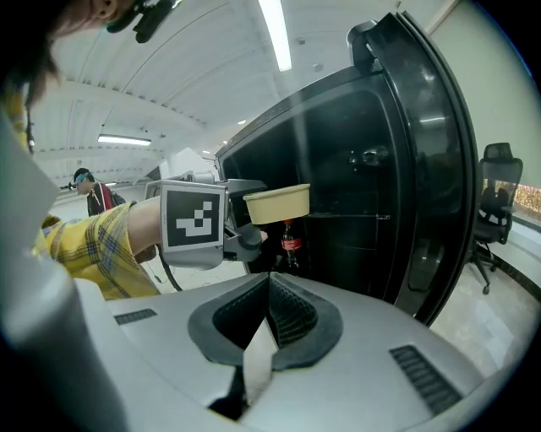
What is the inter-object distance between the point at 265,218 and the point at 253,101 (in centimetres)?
313.1

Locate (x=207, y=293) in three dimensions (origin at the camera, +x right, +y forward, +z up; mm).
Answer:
(-40, 67, -51)

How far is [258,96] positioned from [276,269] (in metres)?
3.063

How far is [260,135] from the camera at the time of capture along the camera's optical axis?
0.601 ft

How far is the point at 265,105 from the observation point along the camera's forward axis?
2396 mm

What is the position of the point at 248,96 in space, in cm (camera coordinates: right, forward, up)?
(-45.5, 201.0, 231.9)

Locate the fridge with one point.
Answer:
(380, 170)

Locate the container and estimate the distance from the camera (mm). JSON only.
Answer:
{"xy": [278, 203], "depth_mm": 177}

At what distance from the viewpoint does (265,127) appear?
171mm

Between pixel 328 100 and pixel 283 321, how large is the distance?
217 mm

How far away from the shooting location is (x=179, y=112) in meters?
1.822

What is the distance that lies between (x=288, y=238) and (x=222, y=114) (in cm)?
327.1

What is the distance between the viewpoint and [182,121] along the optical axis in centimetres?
209.5

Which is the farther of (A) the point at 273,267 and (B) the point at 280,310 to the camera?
(A) the point at 273,267

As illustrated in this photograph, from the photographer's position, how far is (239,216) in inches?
12.37

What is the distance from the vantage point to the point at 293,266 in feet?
1.227

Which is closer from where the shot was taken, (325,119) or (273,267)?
(325,119)

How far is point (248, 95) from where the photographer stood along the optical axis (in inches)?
78.22

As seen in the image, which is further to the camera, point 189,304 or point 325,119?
point 325,119
